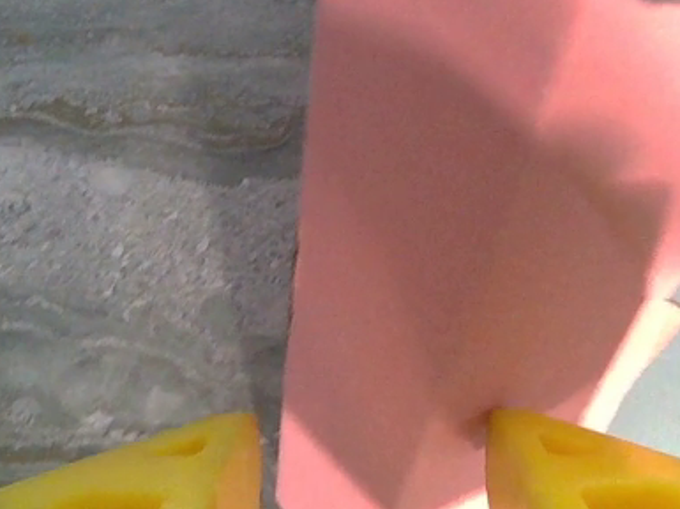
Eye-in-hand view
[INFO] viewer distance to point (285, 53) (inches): 10.6
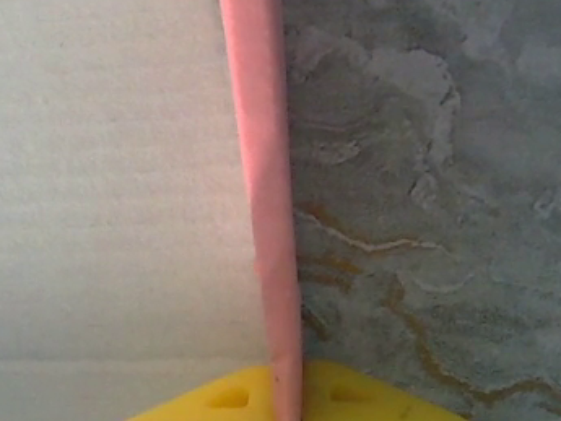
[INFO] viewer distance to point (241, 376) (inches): 3.5
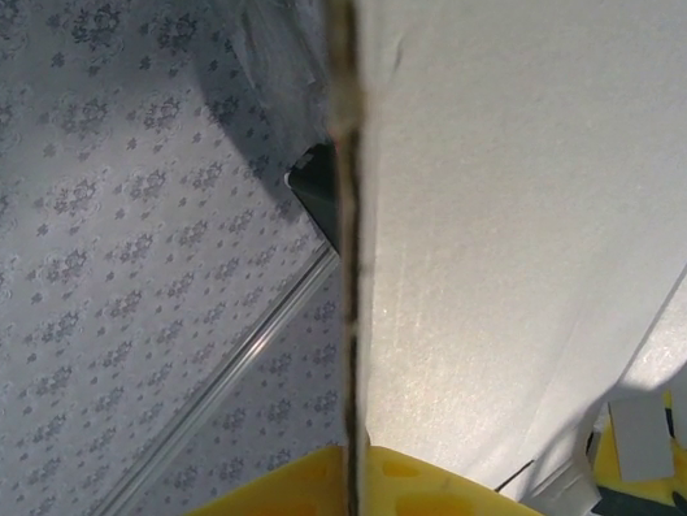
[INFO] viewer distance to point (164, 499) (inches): 34.7
